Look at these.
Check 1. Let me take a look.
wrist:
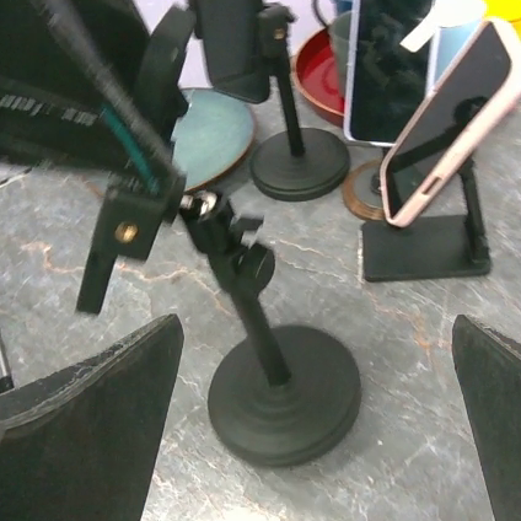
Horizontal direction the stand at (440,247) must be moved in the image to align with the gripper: left.
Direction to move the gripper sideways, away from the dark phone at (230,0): right.
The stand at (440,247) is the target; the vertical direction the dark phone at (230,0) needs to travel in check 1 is down.
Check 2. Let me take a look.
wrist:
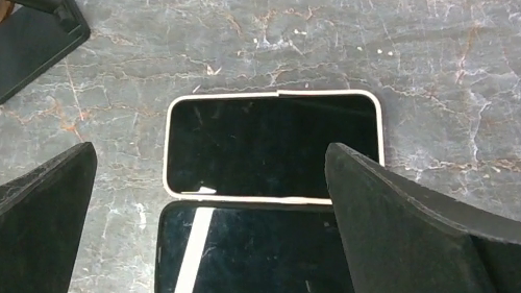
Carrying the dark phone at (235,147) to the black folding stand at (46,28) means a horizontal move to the left in the frame.
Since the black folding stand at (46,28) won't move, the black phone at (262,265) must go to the left in the image to meet it.
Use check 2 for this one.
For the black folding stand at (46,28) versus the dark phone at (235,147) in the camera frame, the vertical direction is up.
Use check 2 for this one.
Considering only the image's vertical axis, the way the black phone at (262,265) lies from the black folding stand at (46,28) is down.
